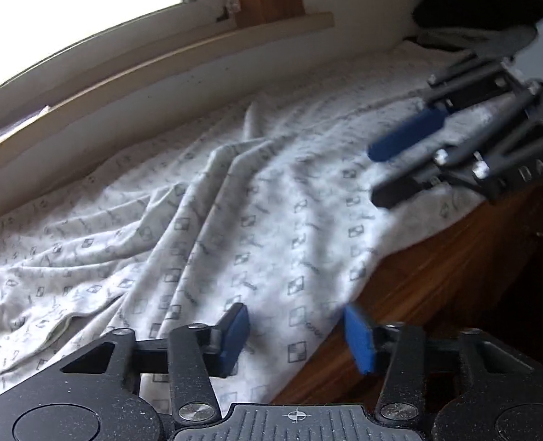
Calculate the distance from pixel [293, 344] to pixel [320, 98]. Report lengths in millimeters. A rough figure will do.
364 millimeters.

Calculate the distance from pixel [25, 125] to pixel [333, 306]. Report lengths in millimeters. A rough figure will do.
413 millimeters.

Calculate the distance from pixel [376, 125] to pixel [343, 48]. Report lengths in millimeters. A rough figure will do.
347 millimeters.

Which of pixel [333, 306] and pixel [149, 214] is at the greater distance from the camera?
Pixel [149, 214].

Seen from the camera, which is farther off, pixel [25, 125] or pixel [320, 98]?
Pixel [320, 98].

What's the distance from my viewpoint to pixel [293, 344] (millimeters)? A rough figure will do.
154 millimeters.

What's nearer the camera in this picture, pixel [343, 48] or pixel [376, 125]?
Pixel [376, 125].

